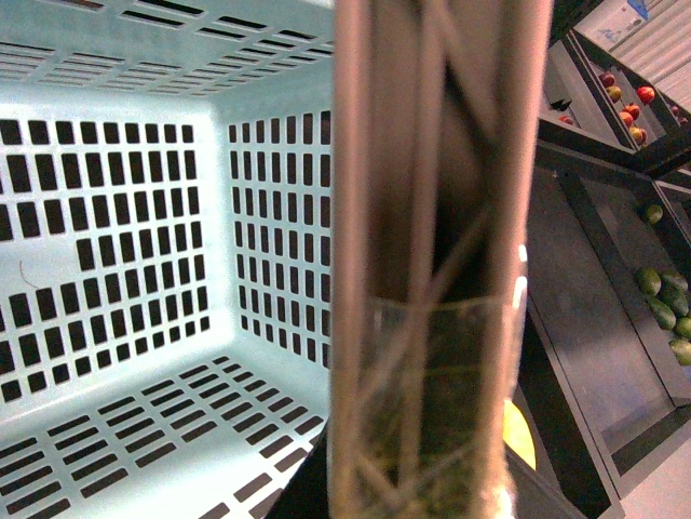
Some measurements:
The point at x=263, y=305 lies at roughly 334 millimetres from the camera.
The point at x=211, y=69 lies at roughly 229 millimetres from the camera.
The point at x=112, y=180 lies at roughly 281 millimetres from the camera.
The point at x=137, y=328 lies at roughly 313 millimetres from the camera.
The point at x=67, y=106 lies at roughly 251 millimetres from the camera.
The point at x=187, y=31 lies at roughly 165 millimetres from the camera.
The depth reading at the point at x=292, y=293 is 307 millimetres.
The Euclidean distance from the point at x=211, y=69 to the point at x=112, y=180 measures 108 millimetres.
